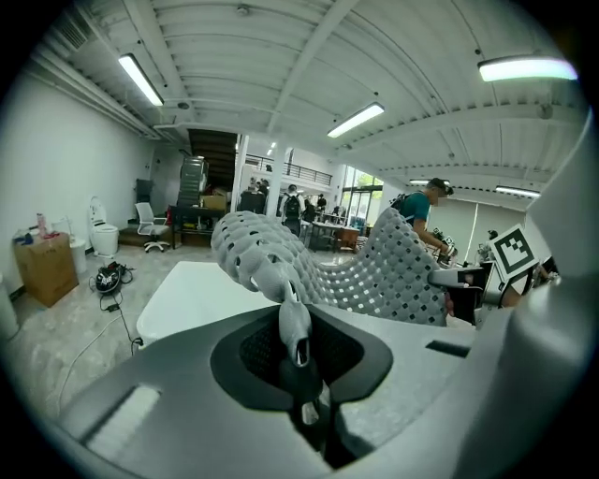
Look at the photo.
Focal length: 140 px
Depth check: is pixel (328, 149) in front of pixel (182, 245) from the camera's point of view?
no
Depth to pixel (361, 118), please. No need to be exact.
1.5 metres
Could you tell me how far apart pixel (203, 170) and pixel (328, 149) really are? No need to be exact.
3.2 metres
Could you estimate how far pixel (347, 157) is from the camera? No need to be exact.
3.6 metres
